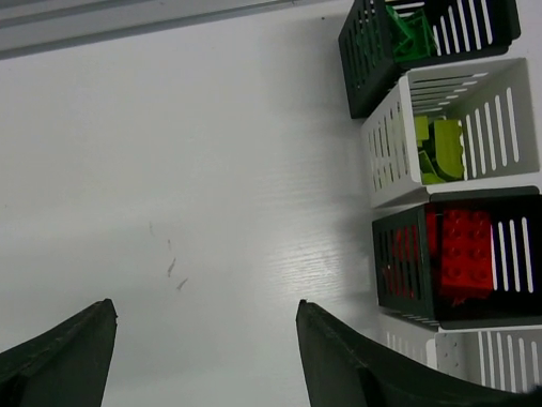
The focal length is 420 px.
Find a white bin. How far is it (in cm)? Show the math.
Pixel: (483, 93)
Opposite edges: (362, 142), (534, 120)
Apparent span = sqrt((534 - 362)**2 + (142 - 120)**2) = 173 px
Real span ~ 12.2 cm
Depth = focal length * real span / apparent span = 420 * 12.2 / 173 = 29.6 cm
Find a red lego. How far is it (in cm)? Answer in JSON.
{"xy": [467, 229], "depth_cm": 30.4}
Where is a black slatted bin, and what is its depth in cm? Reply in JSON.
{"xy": [388, 38], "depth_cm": 26.5}
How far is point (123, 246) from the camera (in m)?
0.38
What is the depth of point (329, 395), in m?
0.11
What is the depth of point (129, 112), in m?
0.38
